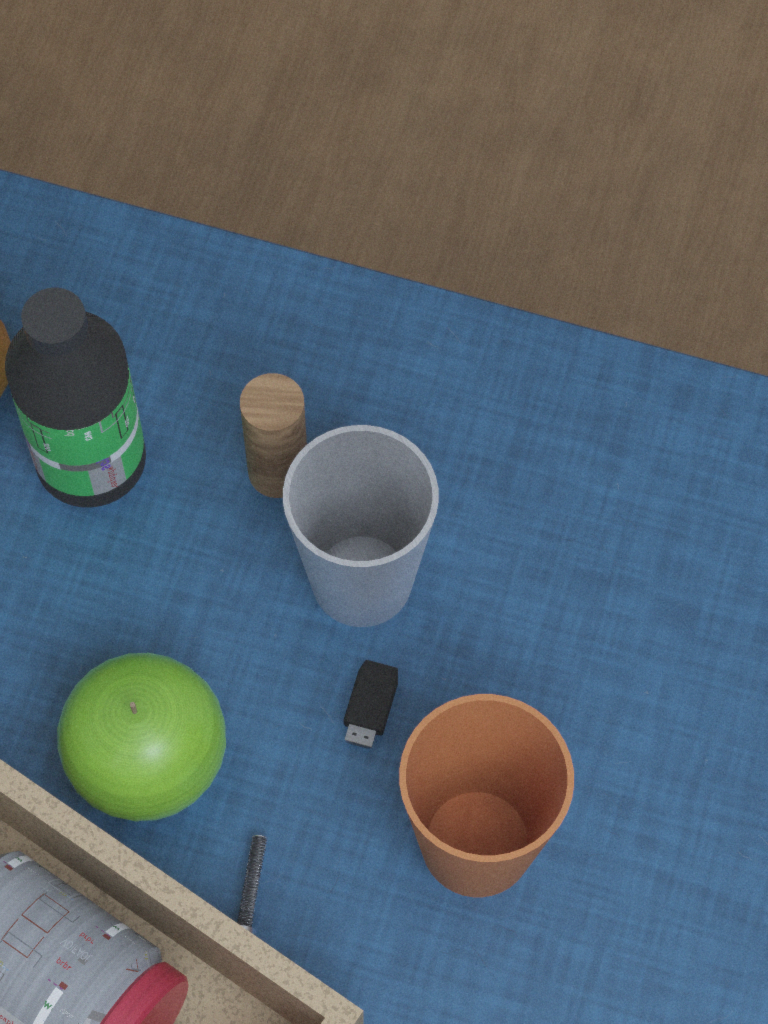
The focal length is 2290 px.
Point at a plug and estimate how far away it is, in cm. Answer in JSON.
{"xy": [370, 703], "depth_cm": 115.6}
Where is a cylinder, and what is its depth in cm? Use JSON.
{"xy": [272, 430], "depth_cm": 113.8}
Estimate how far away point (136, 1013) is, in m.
1.017
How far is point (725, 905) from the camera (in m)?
1.124
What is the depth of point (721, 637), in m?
1.181
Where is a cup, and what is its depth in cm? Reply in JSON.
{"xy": [361, 519], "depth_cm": 118.3}
